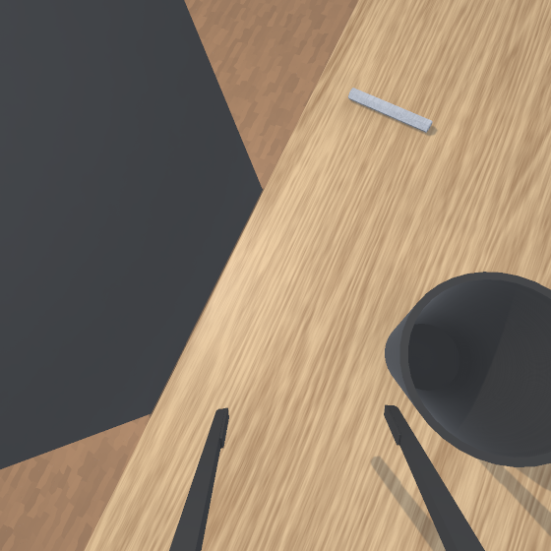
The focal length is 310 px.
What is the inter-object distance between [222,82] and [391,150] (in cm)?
135.3

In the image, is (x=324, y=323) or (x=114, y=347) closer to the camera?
(x=324, y=323)

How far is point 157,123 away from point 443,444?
0.649 m

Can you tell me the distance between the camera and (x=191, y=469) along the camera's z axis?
0.670 feet

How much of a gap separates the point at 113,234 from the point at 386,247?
0.546m

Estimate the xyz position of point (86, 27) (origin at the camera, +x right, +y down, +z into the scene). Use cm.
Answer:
(-25.4, -33.3, 41.1)

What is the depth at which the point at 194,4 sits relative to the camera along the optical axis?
4.778 feet

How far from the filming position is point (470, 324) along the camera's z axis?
164 millimetres

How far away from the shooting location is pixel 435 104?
9.25 inches

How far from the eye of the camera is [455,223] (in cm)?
21.2

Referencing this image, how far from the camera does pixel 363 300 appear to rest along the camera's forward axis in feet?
0.691

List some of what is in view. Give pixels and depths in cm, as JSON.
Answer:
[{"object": "cup", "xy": [480, 366], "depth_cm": 16.7}]

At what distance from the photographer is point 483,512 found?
6.82 inches

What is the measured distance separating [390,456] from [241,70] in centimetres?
152.2

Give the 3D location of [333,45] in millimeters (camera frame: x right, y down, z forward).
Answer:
(239, -952, 1269)

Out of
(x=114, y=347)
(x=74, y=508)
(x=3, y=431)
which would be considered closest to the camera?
(x=3, y=431)

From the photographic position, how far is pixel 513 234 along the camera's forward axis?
204 millimetres

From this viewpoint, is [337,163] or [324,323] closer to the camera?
[324,323]
